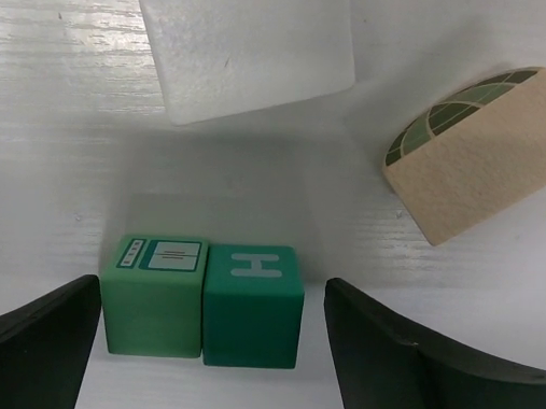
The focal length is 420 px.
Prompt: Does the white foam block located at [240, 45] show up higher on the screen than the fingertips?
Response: yes

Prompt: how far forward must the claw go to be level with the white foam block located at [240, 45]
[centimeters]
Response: 1.0

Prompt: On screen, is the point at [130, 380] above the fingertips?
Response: no

